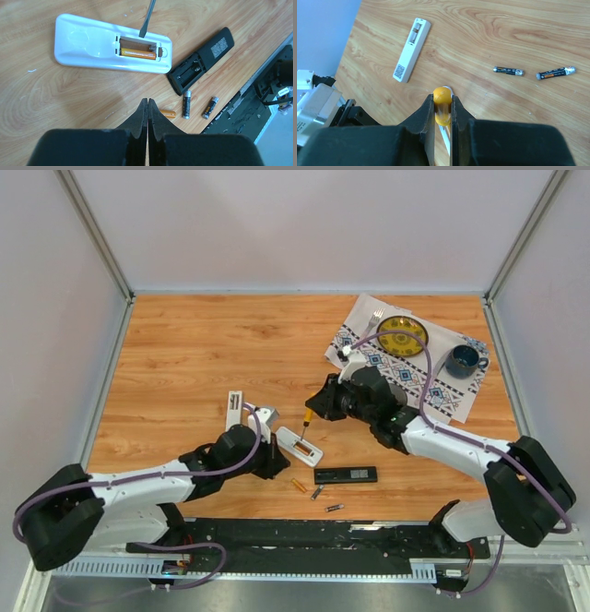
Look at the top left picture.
The distance from the black remote at (201, 60) to the white remote control at (89, 41) is 16.1 cm.
The estimated width of the black remote at (201, 60) is 3.6 cm.
Comparing the white remote control at (89, 41) and the black remote at (201, 60), the more distant object is the black remote.
